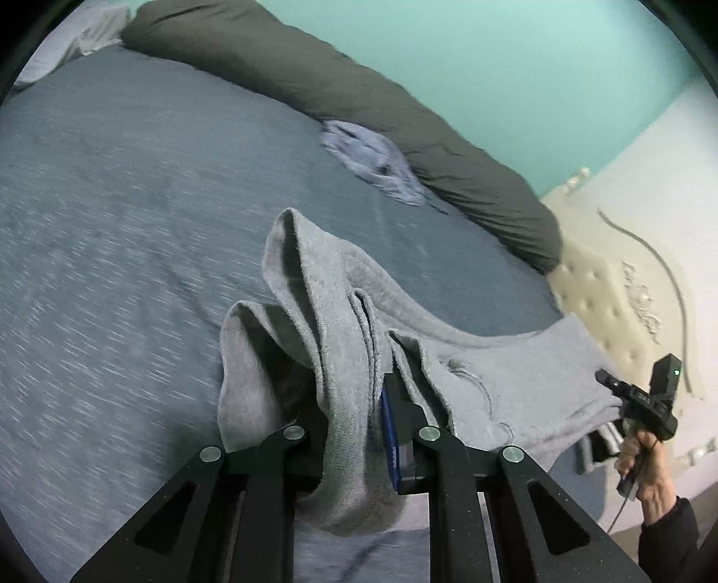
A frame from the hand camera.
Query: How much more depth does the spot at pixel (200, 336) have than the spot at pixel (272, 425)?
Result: 8.4 cm
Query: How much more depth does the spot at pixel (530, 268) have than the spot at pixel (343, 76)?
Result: 48.1 cm
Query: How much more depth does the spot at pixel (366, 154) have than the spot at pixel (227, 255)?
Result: 31.0 cm
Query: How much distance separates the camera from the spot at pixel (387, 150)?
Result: 62.6 cm
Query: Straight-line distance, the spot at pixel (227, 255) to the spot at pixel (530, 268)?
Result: 115.7 cm
